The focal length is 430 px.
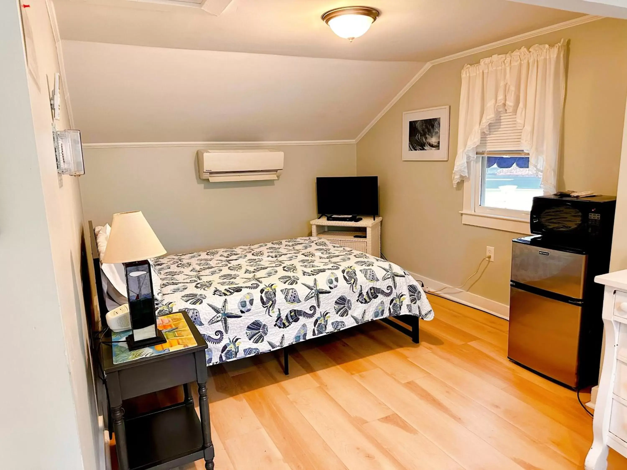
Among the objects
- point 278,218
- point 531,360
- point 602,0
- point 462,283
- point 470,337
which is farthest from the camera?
point 278,218

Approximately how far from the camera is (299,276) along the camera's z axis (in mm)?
2883

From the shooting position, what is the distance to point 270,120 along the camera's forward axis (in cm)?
424

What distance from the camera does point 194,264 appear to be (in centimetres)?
339

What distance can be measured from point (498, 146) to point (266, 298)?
7.15 feet

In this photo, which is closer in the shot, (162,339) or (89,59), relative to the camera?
(162,339)

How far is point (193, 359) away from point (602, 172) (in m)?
2.68

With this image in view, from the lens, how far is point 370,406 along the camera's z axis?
2439mm

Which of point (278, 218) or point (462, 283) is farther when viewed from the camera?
point (278, 218)

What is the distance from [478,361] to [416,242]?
1676mm

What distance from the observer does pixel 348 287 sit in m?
2.91

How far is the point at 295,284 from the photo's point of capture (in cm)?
277

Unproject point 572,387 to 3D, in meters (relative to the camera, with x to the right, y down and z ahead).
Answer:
(1.51, 0.89, 2.51)

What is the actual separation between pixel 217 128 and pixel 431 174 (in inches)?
82.4

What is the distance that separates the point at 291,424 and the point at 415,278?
251 cm

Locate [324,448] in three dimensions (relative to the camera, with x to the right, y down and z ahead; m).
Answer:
(0.05, 1.05, 2.11)

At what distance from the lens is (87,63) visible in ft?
9.73

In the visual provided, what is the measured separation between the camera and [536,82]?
9.78 feet

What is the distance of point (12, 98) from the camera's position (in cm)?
88

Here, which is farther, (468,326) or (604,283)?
(468,326)

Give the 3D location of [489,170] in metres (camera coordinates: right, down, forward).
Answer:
(1.48, -0.54, 3.62)

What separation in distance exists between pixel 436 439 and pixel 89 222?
3.11m

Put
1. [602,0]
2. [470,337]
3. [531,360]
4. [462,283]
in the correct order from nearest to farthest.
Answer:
[602,0] → [531,360] → [470,337] → [462,283]
